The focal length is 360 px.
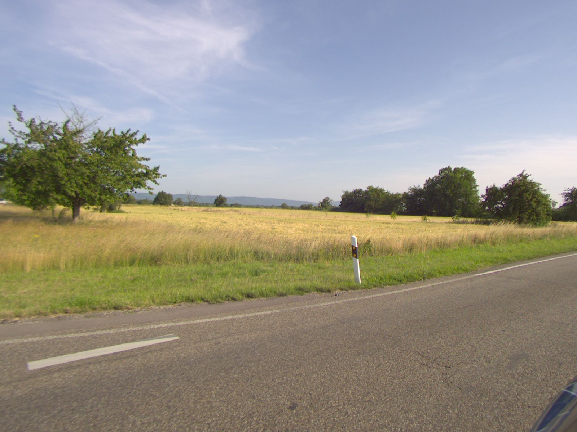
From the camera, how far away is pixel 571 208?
78932 mm

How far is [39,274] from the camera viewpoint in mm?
9328

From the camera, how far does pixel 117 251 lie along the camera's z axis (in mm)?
10838

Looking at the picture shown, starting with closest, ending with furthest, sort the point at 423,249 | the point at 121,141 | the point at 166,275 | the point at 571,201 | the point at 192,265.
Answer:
1. the point at 166,275
2. the point at 192,265
3. the point at 423,249
4. the point at 121,141
5. the point at 571,201

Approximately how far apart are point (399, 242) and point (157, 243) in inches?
359

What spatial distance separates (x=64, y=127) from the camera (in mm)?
23571

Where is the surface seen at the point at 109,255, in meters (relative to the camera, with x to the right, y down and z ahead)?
(-5.39, 1.15, 10.73)

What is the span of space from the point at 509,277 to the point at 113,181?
22591 mm

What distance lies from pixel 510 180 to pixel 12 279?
43651 mm

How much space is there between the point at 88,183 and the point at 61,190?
103 inches

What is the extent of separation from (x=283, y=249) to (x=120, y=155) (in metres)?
18.0

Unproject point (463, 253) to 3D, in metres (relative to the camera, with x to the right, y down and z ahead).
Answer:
(6.06, 1.26, 12.46)

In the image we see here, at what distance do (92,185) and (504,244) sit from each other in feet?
77.7

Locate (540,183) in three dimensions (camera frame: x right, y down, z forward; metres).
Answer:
(24.99, -3.09, 35.72)

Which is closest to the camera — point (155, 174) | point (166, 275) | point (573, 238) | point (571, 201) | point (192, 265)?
point (166, 275)

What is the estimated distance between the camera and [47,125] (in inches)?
972

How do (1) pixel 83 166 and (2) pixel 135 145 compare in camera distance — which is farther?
(2) pixel 135 145

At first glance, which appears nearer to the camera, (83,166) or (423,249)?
(423,249)

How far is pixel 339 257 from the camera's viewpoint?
1239cm

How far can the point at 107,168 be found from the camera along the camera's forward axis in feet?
90.8

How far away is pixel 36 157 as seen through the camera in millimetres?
21771

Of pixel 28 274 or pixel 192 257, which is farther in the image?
pixel 192 257

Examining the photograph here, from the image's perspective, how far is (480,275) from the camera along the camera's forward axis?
8.83m
